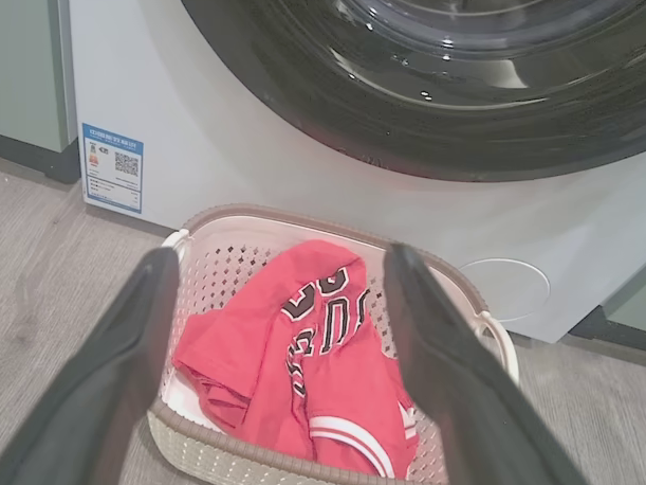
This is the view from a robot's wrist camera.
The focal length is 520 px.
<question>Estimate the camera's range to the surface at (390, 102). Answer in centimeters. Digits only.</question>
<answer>42.3</answer>
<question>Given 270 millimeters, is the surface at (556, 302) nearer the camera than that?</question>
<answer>Nope</answer>
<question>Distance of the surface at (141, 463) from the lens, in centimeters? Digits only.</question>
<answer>47.0</answer>
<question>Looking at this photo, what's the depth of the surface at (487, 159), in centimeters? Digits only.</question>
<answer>43.7</answer>
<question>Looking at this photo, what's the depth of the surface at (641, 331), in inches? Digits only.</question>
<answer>26.2</answer>
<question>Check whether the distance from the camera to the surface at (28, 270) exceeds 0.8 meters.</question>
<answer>Nope</answer>
